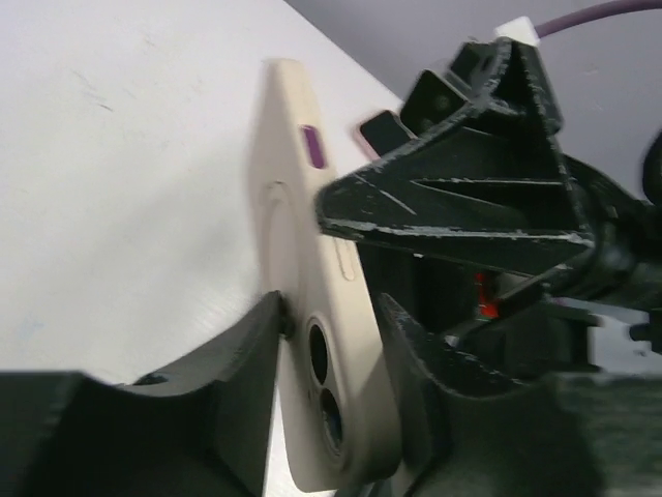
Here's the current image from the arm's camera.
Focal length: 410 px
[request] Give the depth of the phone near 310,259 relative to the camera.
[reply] Roughly 12.7 centimeters from the viewpoint.
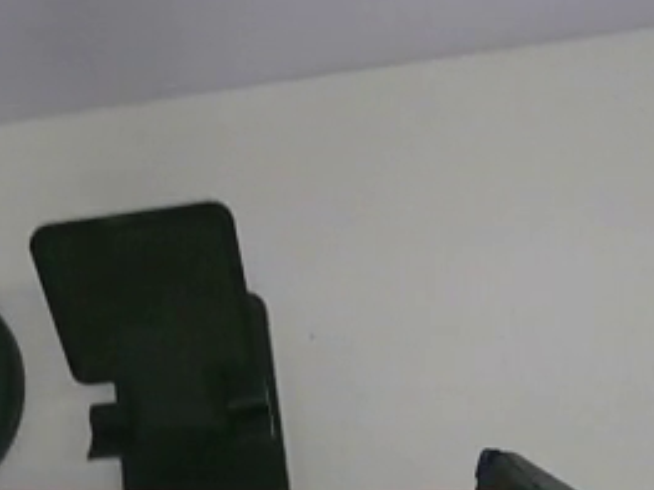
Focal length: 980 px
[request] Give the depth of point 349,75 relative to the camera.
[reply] Roughly 48.5 centimeters from the viewpoint.
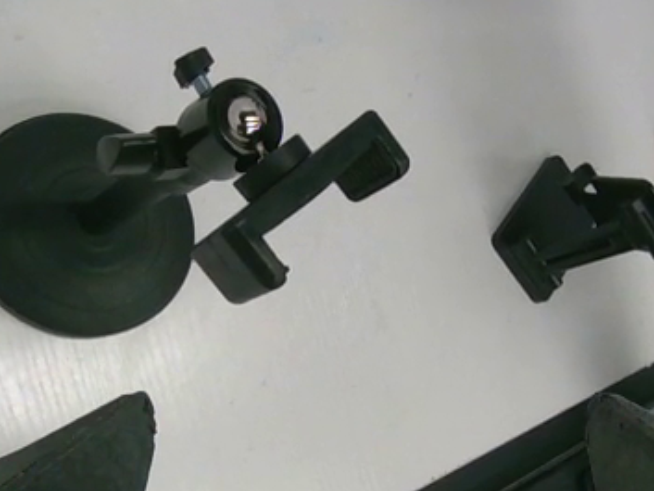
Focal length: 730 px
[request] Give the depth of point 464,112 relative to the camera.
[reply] Roughly 55.1 centimeters from the viewpoint.
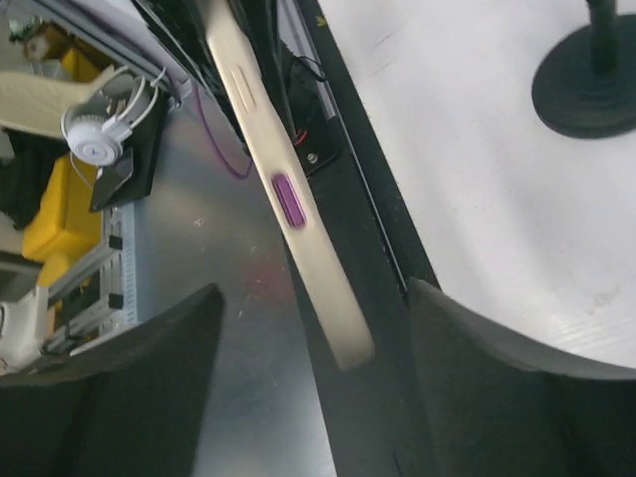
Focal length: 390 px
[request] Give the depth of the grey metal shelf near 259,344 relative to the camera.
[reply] Roughly 49.1 centimeters from the viewpoint.
